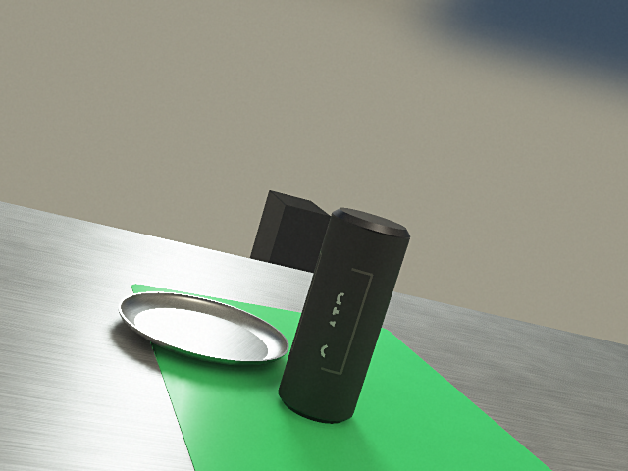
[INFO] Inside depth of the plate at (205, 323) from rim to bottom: 0.009 m
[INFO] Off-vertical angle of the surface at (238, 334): 90°
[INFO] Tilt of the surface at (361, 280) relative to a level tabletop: 90°
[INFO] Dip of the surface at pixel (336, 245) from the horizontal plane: 90°
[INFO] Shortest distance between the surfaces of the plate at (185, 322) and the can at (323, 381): 0.023 m
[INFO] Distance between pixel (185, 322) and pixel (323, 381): 0.158 m
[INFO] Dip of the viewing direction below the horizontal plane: 9°
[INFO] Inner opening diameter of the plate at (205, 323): 0.130 m
